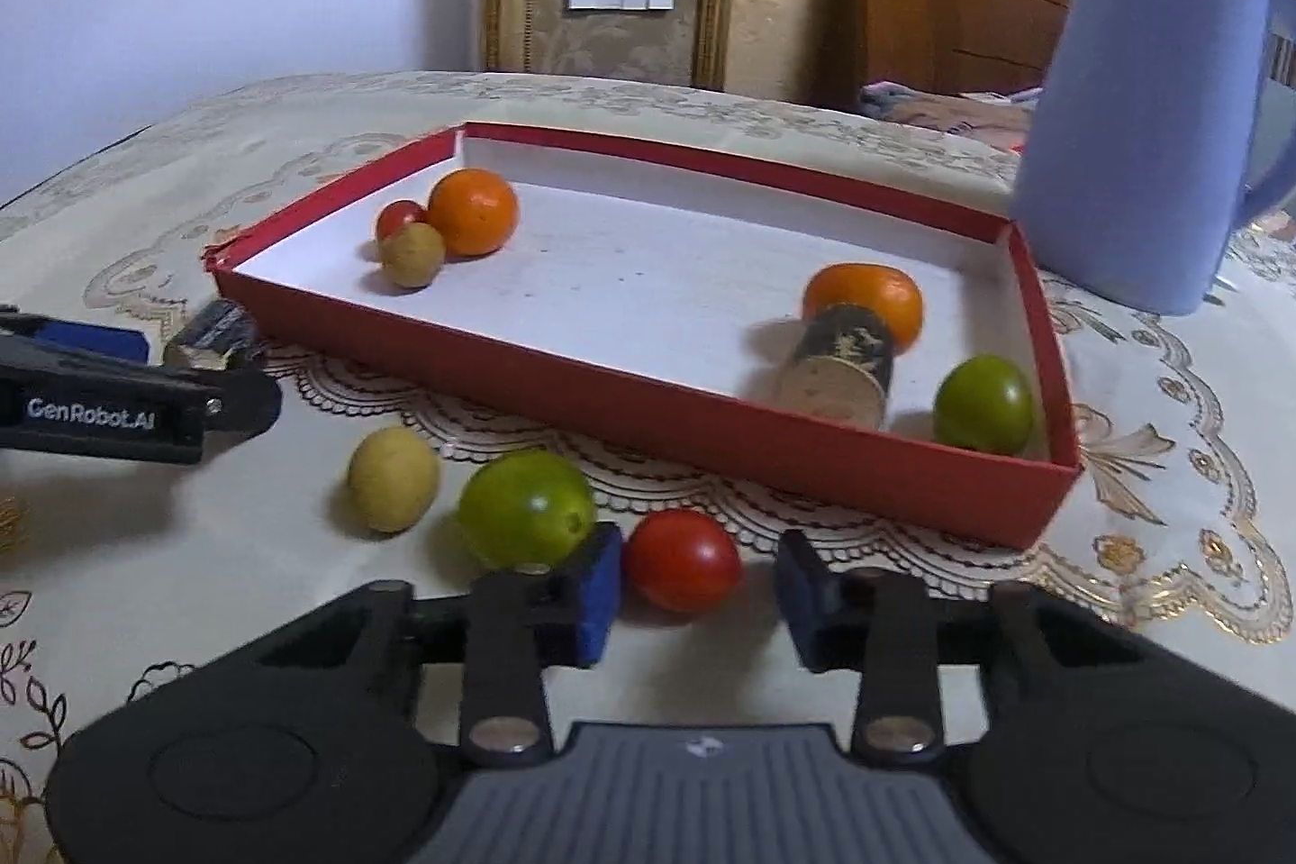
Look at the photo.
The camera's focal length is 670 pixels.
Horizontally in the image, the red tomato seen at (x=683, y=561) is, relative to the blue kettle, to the left.
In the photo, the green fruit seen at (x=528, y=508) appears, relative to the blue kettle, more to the left.
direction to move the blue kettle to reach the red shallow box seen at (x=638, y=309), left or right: left
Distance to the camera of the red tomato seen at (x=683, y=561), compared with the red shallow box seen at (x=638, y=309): closer.
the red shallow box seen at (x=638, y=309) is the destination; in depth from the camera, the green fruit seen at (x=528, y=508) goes farther
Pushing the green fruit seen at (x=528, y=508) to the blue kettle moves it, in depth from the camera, farther
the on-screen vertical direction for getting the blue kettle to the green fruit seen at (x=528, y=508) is down
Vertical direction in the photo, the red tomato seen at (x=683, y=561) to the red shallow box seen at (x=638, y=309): up.
